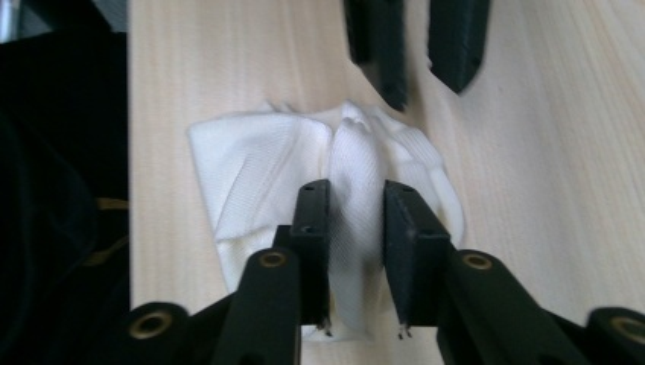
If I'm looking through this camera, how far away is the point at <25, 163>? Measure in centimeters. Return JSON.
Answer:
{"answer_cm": 21.8}
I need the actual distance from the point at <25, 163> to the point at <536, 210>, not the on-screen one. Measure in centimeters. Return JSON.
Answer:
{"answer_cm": 29.7}
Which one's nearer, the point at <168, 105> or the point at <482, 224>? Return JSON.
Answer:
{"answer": "point at <482, 224>"}
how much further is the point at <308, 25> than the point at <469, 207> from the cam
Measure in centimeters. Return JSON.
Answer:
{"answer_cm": 2.6}
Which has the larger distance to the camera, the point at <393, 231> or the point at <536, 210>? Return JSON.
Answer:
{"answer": "point at <536, 210>"}
